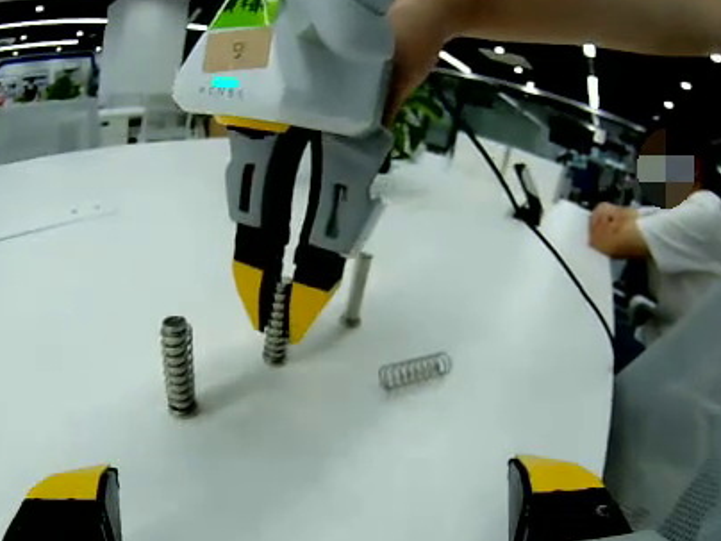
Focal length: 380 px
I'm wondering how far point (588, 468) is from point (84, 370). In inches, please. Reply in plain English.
I'd say 13.2in.
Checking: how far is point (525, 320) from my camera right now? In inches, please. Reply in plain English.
The depth is 14.6in.
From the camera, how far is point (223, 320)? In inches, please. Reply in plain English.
10.5in from the camera.
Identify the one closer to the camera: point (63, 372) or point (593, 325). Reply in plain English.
Point (63, 372) is nearer the lens.
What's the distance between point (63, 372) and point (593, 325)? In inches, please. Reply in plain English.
20.5in
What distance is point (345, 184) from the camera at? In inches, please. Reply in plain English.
Approximately 7.0in.
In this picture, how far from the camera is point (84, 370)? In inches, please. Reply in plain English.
About 7.2in.
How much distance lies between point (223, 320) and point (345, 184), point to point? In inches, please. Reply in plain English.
My estimate is 6.0in.
